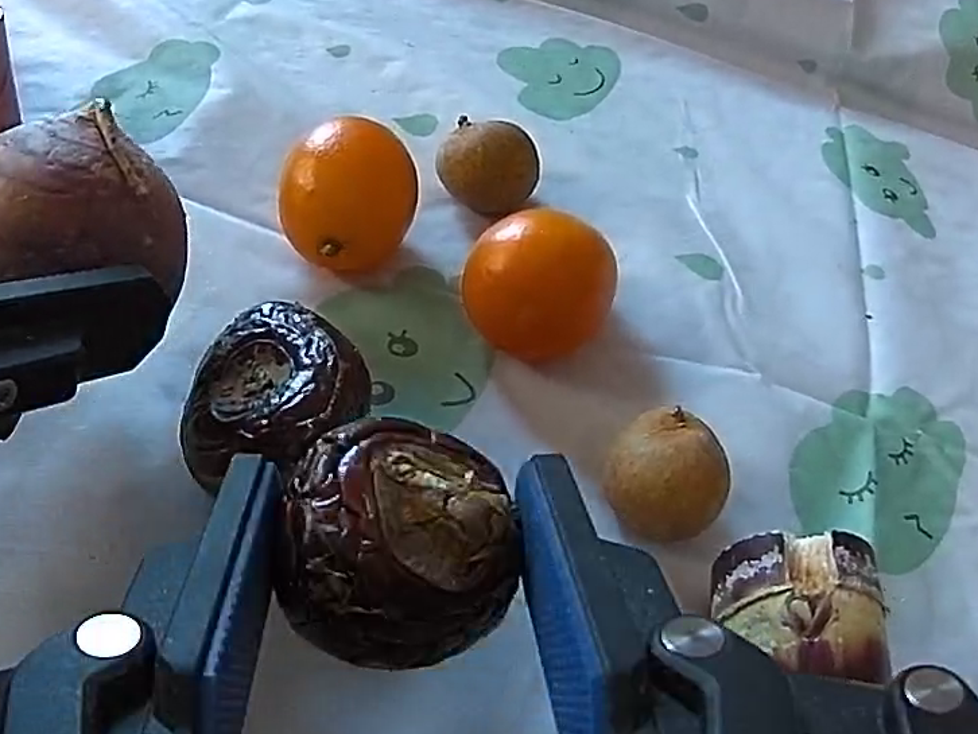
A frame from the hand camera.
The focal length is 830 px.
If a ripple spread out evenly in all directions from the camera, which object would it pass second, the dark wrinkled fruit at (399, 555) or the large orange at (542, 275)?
the large orange
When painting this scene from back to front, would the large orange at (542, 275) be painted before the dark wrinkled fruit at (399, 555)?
yes
